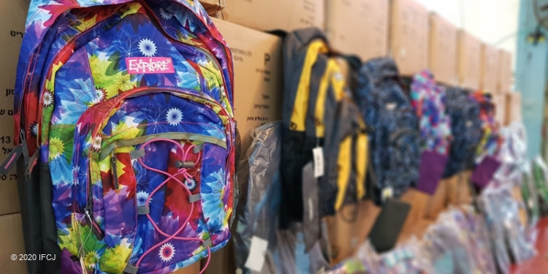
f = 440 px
From end to end, how long is the yellow fabric panel at (305, 85) (meters)?
Answer:
about 0.2 meters
What is the longest dimension of the floral backpack at (431, 128) (meters)?
Answer:
about 0.4 meters
Let me check the distance from the yellow fabric panel at (305, 85) to the floral backpack at (431, 128). In meters, please.
Answer:
about 0.8 meters
Pick the nearer of the yellow fabric panel at (305, 85) and the floral backpack at (431, 128).
Answer:
the yellow fabric panel
